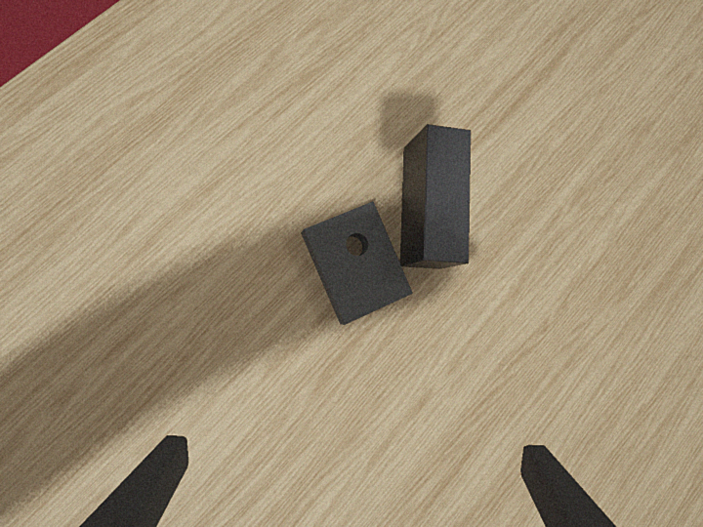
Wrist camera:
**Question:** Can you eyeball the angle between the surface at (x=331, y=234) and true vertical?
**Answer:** 90°

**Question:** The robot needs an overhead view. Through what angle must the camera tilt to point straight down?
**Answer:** 13°

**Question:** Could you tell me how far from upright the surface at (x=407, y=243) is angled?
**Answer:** 0°

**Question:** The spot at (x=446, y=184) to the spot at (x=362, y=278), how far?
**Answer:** 0.09 m

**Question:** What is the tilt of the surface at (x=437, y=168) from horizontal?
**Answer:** 0°

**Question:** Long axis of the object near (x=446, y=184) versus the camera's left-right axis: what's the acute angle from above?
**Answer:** 88°

